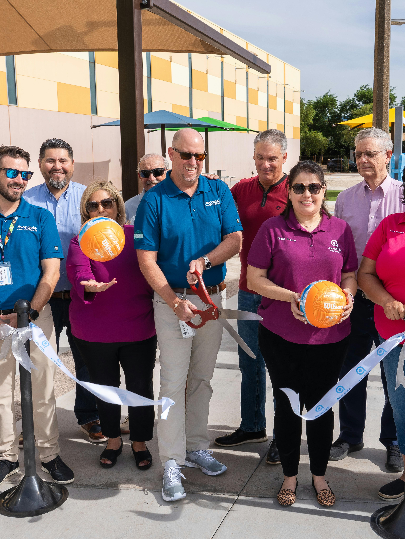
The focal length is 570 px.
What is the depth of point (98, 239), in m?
3.12
